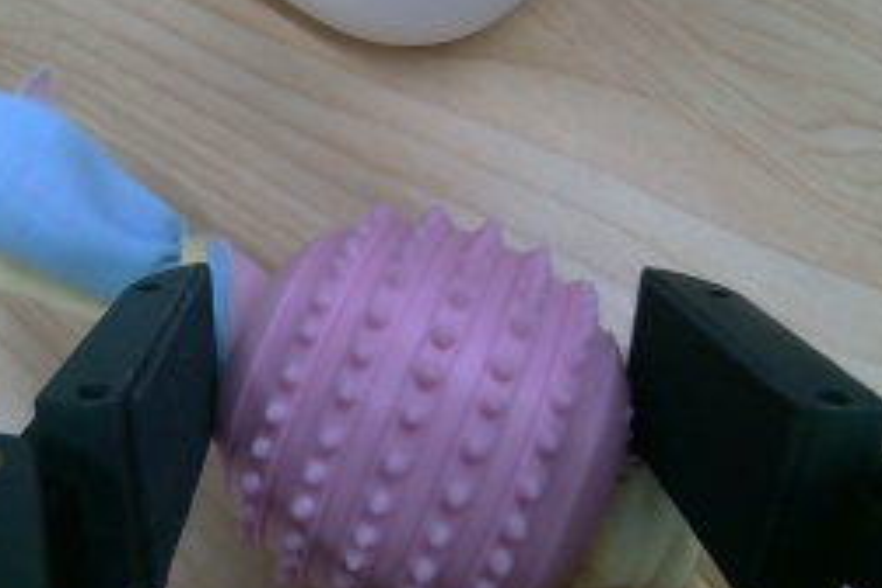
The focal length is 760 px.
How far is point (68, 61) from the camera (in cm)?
15.4
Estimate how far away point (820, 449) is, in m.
0.07
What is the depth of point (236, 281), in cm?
10.6
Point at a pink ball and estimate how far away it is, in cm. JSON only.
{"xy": [425, 425], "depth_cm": 8.4}
